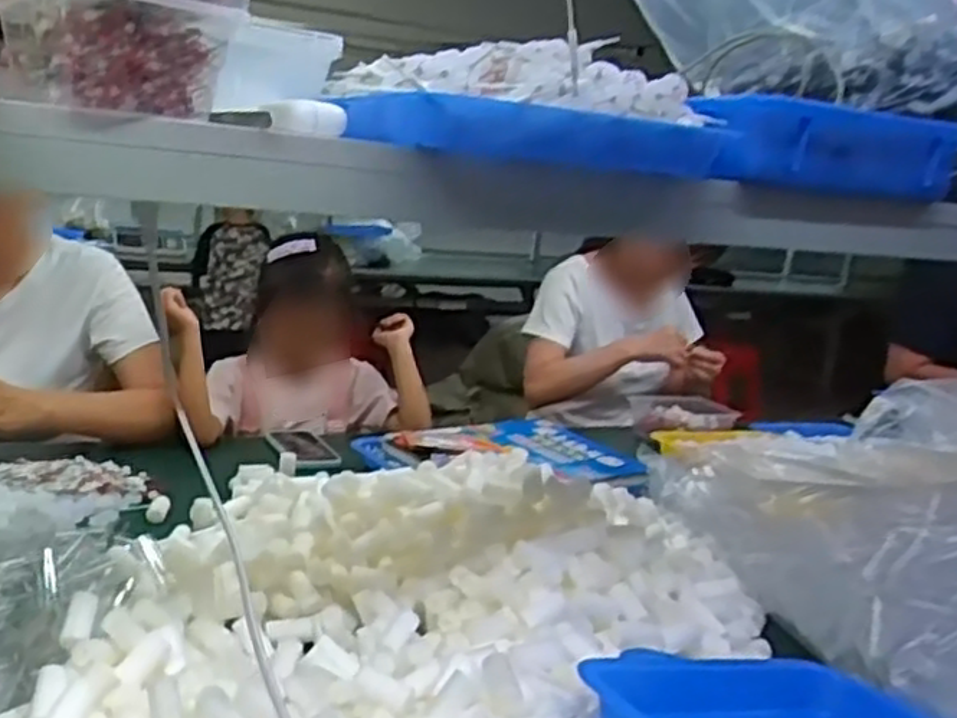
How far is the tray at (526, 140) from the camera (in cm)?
61.9
